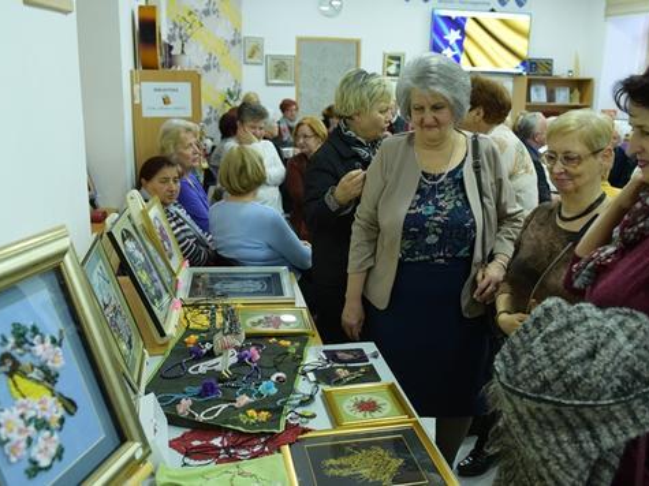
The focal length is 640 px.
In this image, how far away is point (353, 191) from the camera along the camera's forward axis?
222 cm

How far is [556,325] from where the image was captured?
1.14m

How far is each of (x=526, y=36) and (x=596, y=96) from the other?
139cm

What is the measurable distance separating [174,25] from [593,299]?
554 centimetres

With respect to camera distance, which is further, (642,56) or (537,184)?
(642,56)

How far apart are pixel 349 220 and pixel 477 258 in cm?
53

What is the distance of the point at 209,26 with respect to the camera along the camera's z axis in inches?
302

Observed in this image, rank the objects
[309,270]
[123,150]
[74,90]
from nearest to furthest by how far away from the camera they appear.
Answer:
[74,90] → [309,270] → [123,150]

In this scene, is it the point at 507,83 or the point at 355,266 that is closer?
the point at 355,266

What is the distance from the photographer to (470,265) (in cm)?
207

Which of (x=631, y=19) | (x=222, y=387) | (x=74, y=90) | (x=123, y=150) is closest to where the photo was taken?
(x=222, y=387)

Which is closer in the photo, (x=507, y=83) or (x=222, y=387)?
(x=222, y=387)

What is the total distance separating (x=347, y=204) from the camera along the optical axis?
229 cm

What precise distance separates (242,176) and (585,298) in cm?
184

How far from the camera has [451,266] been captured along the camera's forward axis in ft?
6.78

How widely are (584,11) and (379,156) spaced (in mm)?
9012

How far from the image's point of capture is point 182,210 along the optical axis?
311 cm

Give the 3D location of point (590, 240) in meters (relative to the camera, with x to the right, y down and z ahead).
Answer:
(0.64, 0.00, 1.50)

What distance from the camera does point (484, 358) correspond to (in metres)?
2.21

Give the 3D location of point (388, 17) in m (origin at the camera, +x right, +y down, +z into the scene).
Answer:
(0.94, -3.31, 9.35)

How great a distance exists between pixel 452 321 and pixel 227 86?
7084 millimetres

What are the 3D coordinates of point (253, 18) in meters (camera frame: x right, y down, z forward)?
(-1.00, -3.17, 9.11)

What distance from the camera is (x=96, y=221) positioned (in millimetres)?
3048
